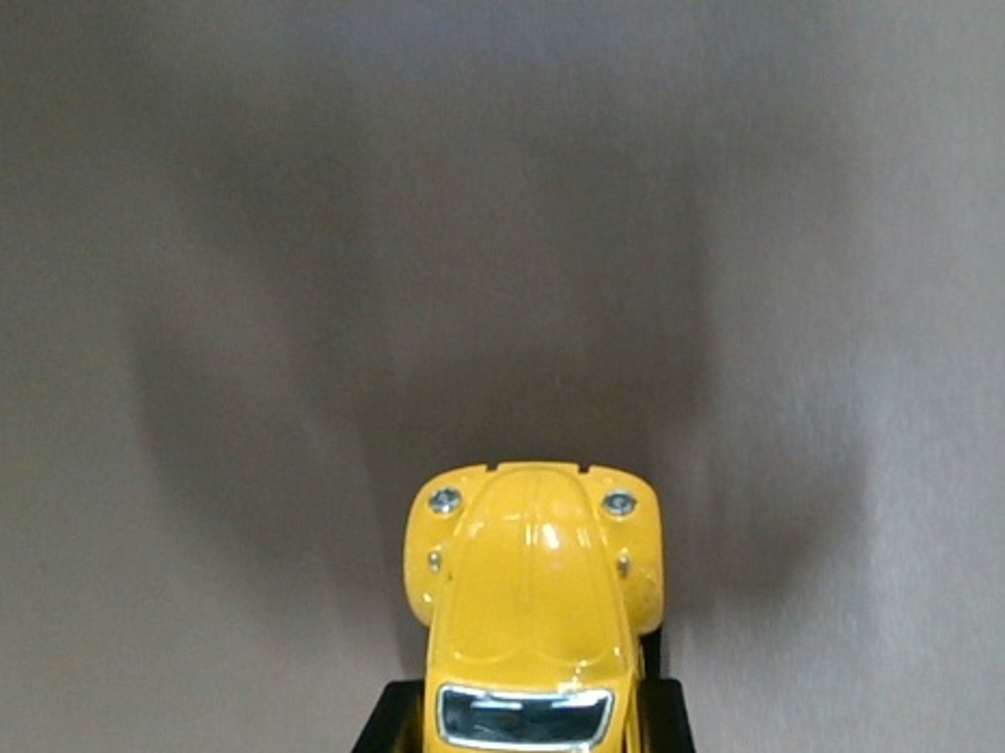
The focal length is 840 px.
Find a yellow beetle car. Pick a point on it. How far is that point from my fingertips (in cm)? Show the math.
Where the fingertips would meet: at (534, 719), depth ≈ 16.4 cm
Yellow beetle car: at (533, 557), depth ≈ 13.5 cm
Ahead = object depth − fingertip depth = 13.5 − 16.4 = -2.9 cm
Right of the fingertips ≈ 0.2 cm
Down from the fingertips ≈ -3.7 cm
Straight-line distance = √(ahead² + right² + down²) = √((-2.9)² + 0.2² + (-3.7)²) = 4.7 cm
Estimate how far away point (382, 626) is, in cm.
17.4
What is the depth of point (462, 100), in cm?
15.3
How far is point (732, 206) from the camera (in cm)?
15.1
